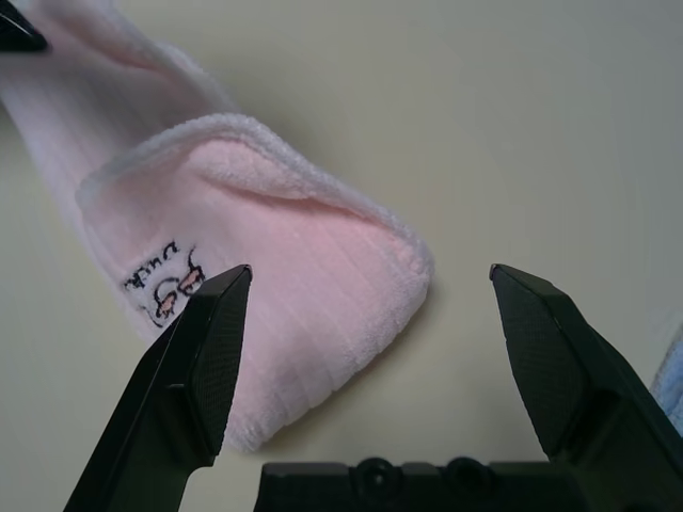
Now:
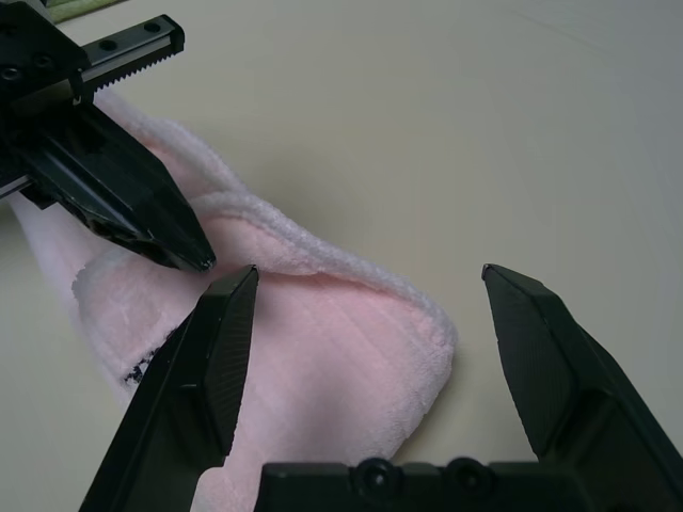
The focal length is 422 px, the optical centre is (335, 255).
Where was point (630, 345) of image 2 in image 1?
[599, 289]
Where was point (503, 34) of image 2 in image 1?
out of view
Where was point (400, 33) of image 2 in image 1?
out of view
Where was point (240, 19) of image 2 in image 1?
out of view
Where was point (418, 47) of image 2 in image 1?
out of view
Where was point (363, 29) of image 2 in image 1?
out of view
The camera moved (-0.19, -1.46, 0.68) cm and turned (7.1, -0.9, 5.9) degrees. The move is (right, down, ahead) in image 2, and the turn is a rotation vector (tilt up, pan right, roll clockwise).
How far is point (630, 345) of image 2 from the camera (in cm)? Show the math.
In image 1: (599, 289)
Lens distortion: small
With the camera's turn undone = (599, 289) rotated by (-7.1, 0.9, -5.9) degrees = (617, 314)
Disparity in y = 314 - 345 = -31 px
Pixels from centre = 314 - 255 = 59 px
Depth = (focal length * move down - pixels from centre * move ahead) / disparity = (422 * (-1.46) - 59 * 0.68) / (-31) = (-616.12 - 40.12) / (-31) = -656.24 / (-31) = 21.2 cm
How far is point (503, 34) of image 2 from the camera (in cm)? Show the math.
In image 1: out of view, so can't triangulate
Estimated depth: about 32.6 cm
